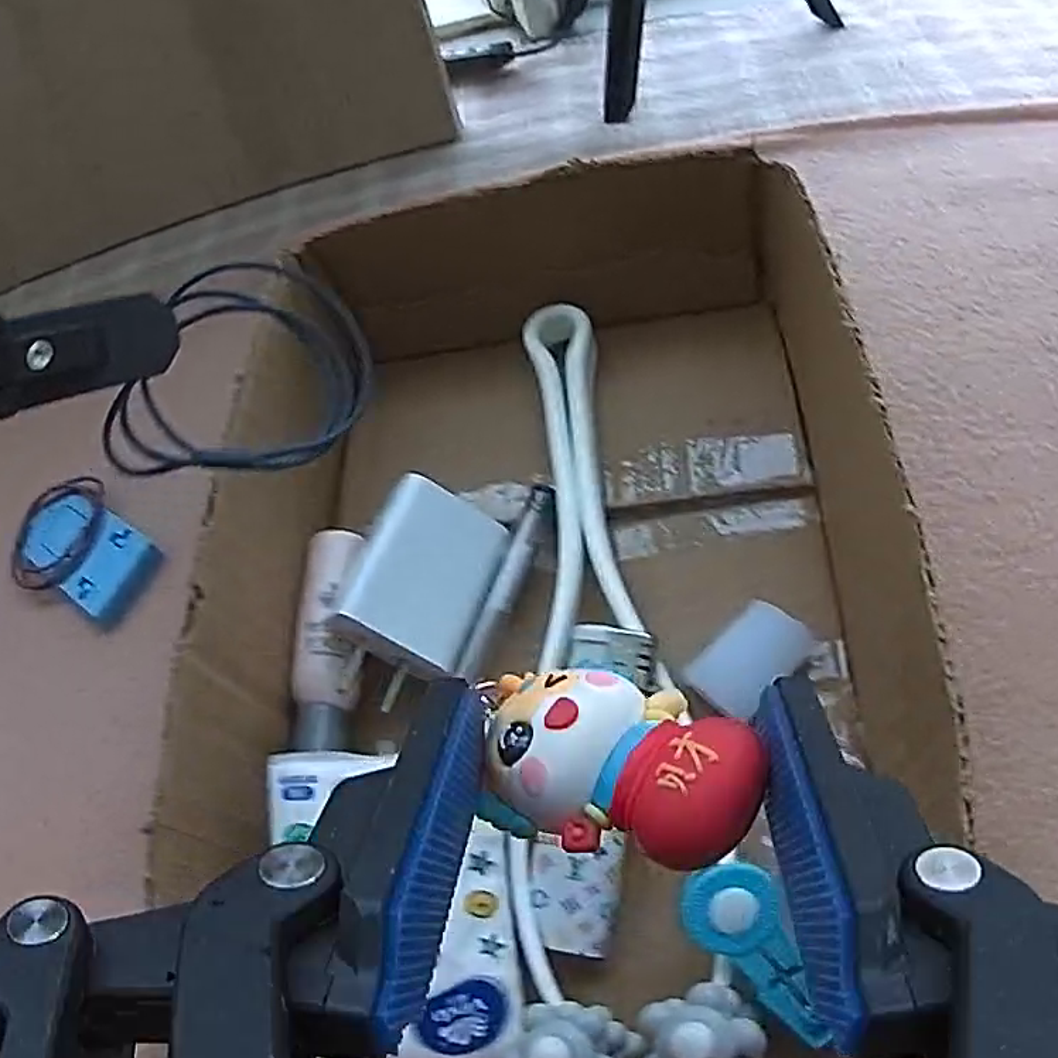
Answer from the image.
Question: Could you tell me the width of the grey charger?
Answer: around 1.5 inches

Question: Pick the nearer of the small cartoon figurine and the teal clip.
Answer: the small cartoon figurine

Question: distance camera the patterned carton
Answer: around 6.8 inches

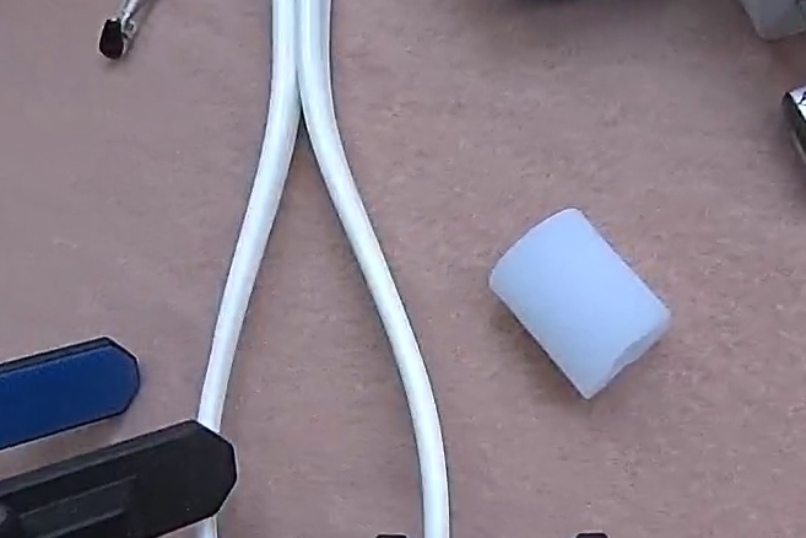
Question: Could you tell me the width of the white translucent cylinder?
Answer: around 0.8 inches

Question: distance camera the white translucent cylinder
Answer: around 5.1 inches

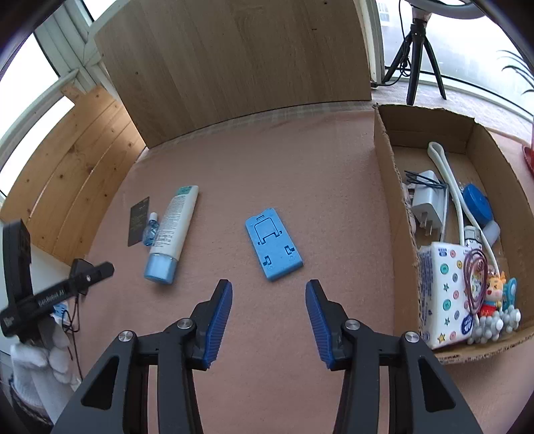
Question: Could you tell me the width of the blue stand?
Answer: around 1.5 inches

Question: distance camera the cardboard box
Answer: around 6.8 inches

